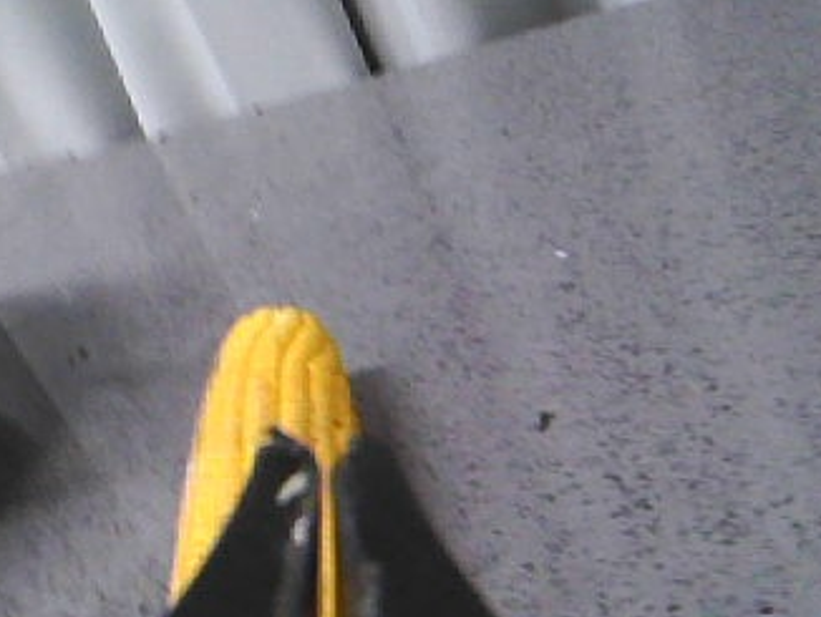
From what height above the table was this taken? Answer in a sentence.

The camera is 22.0 centimeters above the table.

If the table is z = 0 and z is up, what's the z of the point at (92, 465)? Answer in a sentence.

Relative to the table, the height of the point at (92, 465) is 0.0 centimeters.

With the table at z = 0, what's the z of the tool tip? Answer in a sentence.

To bring its tips level with the table, the hand must descend 14.8 centimeters.

